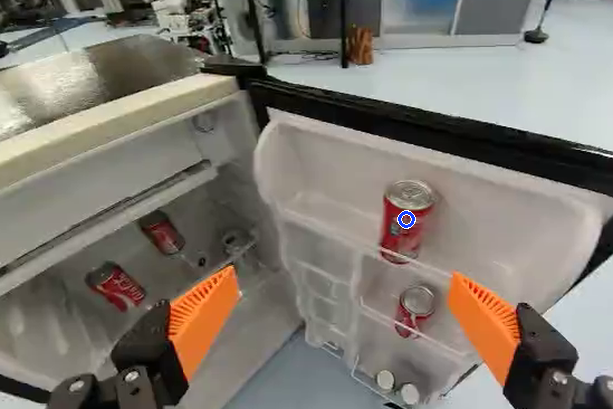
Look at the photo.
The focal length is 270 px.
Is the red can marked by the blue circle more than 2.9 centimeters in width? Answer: yep
